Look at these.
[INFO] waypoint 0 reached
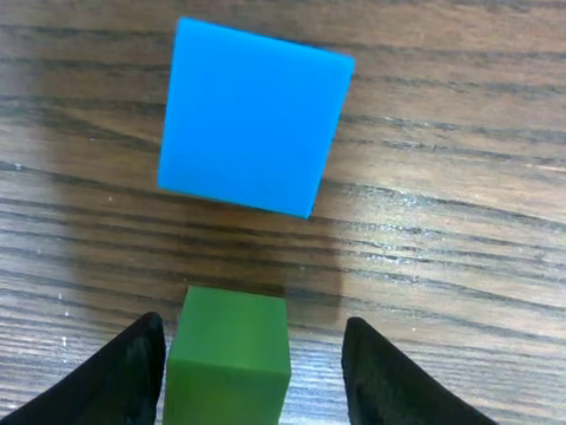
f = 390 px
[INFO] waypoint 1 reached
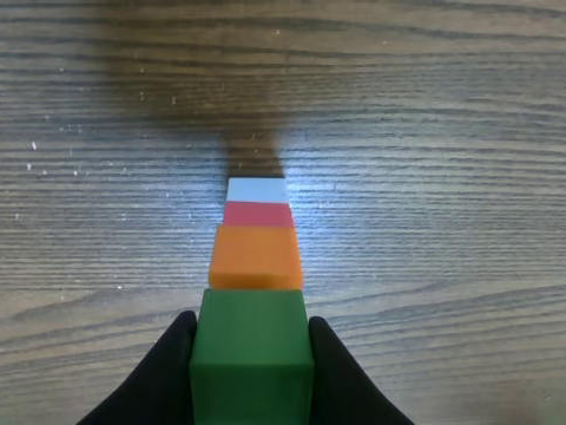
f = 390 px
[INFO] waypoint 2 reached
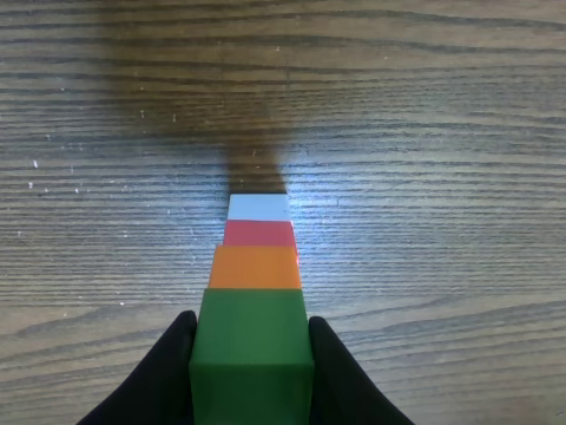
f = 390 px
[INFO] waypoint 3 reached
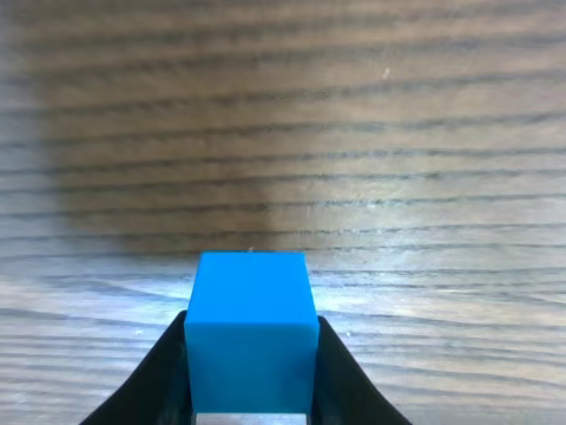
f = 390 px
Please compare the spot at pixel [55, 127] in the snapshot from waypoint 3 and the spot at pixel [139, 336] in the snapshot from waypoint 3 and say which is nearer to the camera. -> It's the spot at pixel [55, 127] in the snapshot from waypoint 3.
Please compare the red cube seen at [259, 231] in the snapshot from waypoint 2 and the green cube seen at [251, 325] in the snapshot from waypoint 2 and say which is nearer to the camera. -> The green cube is closer.
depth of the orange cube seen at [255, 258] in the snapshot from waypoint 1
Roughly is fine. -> That's 11 centimeters.
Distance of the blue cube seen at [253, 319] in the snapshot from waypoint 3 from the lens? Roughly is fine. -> Roughly 8 centimeters from the viewpoint.
